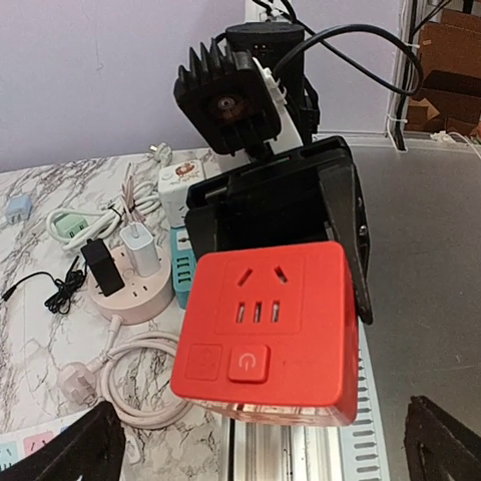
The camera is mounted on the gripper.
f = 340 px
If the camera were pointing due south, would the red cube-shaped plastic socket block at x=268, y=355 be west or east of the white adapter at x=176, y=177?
West.

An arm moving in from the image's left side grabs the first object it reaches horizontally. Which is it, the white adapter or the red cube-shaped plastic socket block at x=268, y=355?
The white adapter.

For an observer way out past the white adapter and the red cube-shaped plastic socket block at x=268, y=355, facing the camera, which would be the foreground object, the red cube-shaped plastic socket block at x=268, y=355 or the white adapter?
The white adapter.

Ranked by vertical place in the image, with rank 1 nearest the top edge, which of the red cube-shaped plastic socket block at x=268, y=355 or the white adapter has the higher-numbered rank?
The red cube-shaped plastic socket block.

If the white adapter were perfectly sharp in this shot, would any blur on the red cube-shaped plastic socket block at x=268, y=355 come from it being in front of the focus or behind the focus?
In front of the focus.

